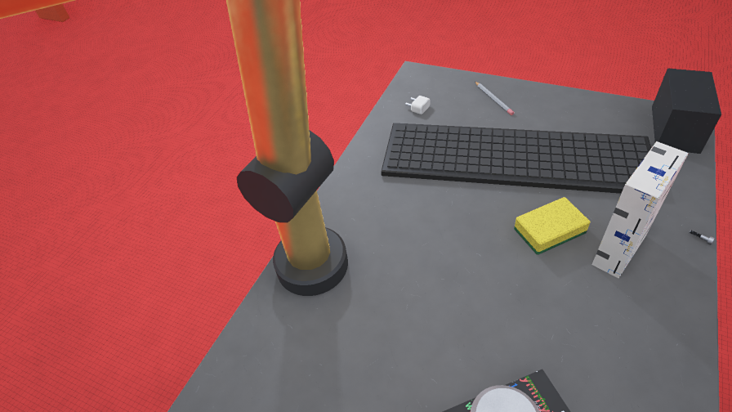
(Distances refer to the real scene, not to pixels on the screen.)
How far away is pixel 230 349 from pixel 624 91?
6.213 feet

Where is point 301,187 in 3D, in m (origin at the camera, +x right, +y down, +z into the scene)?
(-0.072, -0.021, 0.562)

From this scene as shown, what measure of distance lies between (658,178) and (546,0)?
7.416ft

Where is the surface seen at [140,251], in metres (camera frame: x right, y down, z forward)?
(-0.733, 0.148, 1.632)

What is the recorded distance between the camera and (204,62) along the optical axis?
7.882 feet

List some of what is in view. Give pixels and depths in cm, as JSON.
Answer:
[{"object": "keyboard", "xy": [514, 157], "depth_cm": 83.3}, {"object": "box", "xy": [638, 208], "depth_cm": 58.6}, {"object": "pencil", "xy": [495, 99], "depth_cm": 95.5}, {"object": "plug", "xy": [419, 105], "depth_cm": 94.1}]

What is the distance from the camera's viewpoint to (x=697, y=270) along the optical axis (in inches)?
26.54

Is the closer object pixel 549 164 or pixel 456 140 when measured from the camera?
pixel 549 164

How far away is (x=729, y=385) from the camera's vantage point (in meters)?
1.19

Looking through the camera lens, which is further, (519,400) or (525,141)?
(525,141)

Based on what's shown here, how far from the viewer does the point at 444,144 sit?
866 millimetres

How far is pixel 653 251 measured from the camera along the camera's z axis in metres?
0.70

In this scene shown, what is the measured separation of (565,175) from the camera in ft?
2.60

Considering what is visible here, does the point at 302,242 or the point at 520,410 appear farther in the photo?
the point at 302,242

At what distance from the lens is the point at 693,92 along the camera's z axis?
0.80 meters

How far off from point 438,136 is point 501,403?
570 mm

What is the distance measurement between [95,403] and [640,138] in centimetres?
139.3

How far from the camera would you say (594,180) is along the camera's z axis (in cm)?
77.9
